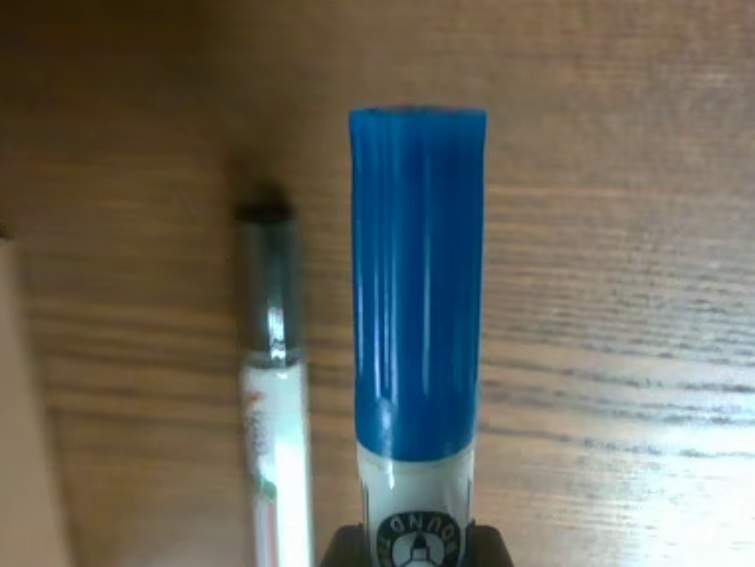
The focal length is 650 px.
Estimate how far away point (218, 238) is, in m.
0.162
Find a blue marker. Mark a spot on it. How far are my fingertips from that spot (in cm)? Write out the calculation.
Where the fingertips would meet: at (419, 557), depth ≈ 9.5 cm
Blue marker: at (415, 143), depth ≈ 6.5 cm
Ahead = object depth − fingertip depth = 6.5 − 9.5 = -3.0 cm
Right of the fingertips ≈ 0.0 cm
Down from the fingertips ≈ -5.3 cm
Straight-line distance = √(ahead² + right² + down²) = √((-3.0)² + 0.0² + (-5.3)²) = 6.1 cm
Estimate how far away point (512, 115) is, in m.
0.144
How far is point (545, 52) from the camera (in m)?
0.139
